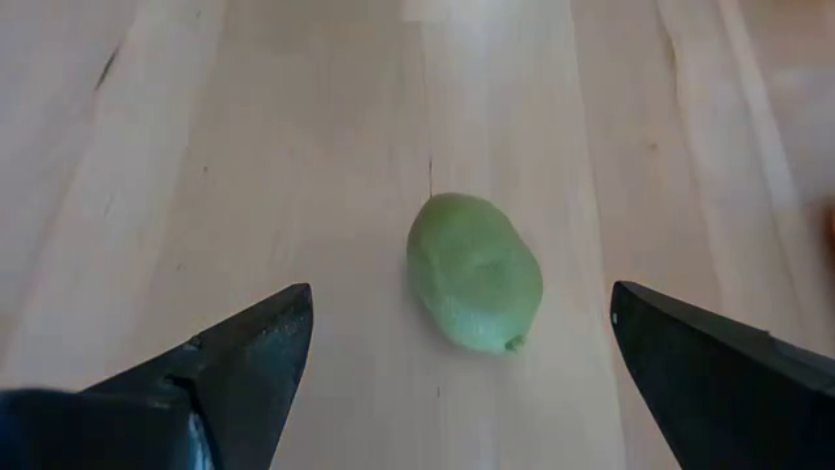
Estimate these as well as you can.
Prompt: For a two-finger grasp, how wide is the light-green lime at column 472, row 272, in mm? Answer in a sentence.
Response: The light-green lime at column 472, row 272 is approximately 40 mm in width.

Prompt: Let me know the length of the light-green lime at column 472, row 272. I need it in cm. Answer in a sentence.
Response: From one end to the other, the light-green lime at column 472, row 272 is roughly 5.8 cm.

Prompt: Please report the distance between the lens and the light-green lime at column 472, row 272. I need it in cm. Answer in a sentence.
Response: The depth of the light-green lime at column 472, row 272 is 13.8 cm.

